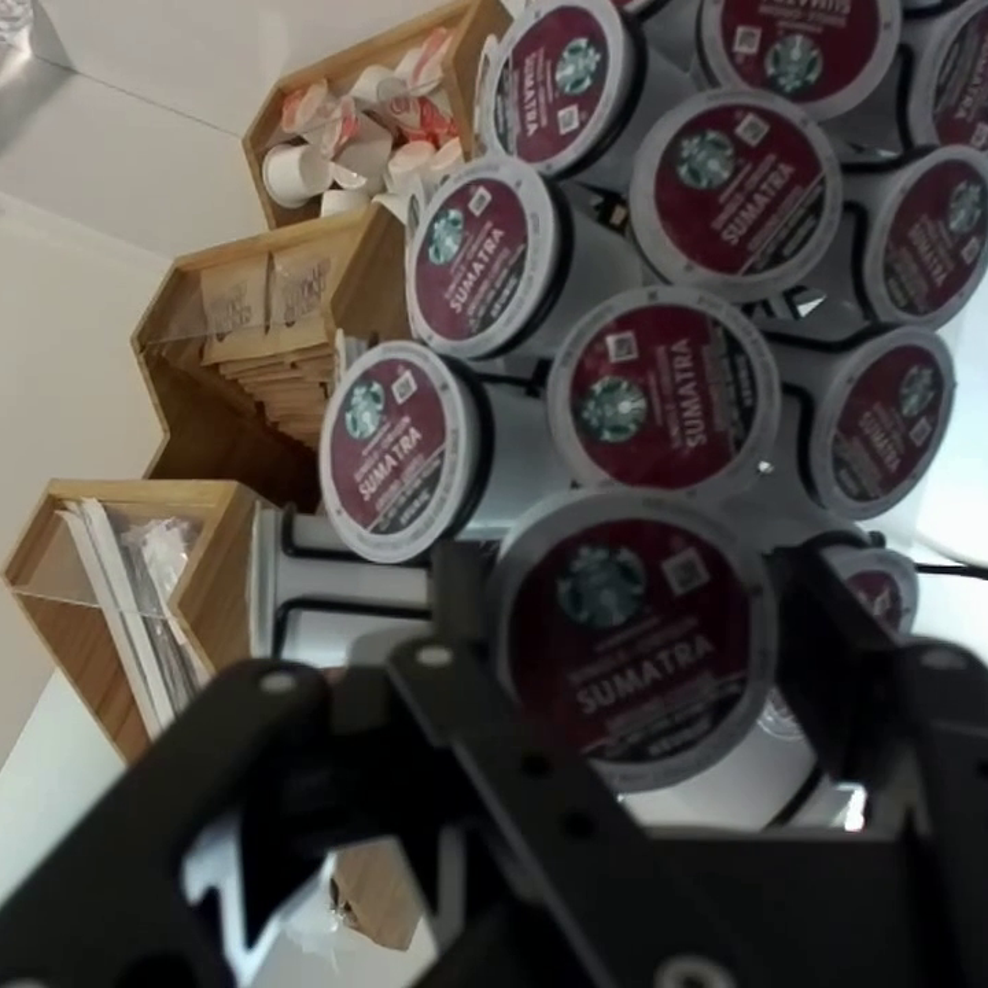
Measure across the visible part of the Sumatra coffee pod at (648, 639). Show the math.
Actual size: about 4.7 cm
Edges: (519, 524), (750, 729)
Apparent size = sqrt((750 - 519)^2 + (729 - 524)^2) = 309 px
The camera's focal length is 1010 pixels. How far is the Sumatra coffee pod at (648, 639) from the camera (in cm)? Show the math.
Distance = focal length * actual size / apparent size = 1010 * 4.7 / 309 = 15.4 cm
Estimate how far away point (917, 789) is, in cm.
9.5
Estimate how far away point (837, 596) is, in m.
0.14
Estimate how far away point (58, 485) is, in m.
0.49
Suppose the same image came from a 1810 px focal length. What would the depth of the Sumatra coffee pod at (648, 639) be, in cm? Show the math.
Distance = focal length * actual size / apparent size = 1810 * 4.7 / 309 = 27.5 cm
